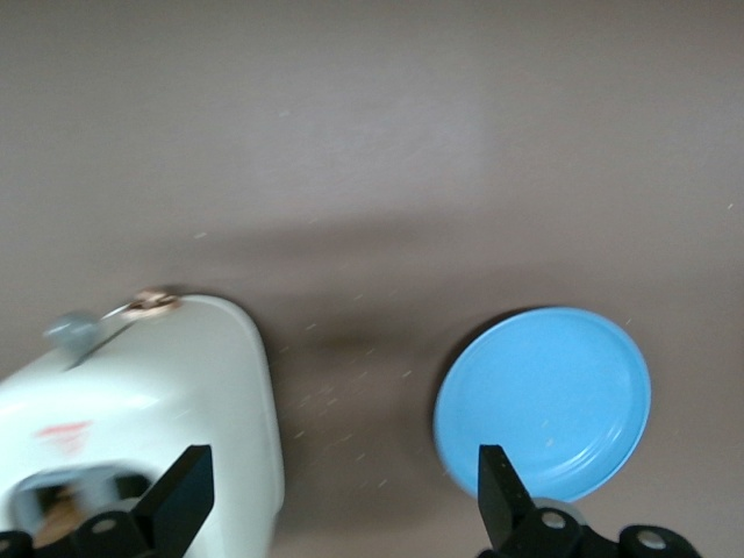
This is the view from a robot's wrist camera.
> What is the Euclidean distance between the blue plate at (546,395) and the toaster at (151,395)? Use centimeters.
34.1 cm
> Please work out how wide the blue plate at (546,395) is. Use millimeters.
203 mm
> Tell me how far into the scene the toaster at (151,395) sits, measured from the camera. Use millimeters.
237 mm
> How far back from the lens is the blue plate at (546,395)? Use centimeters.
42.5 cm
